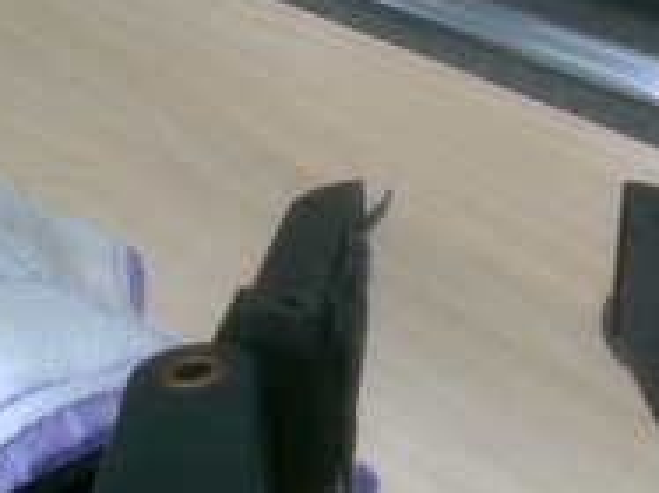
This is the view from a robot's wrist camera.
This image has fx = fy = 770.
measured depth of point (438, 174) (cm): 36.2
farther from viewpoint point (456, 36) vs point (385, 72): point (456, 36)
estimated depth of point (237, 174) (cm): 38.5
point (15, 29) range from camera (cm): 47.6
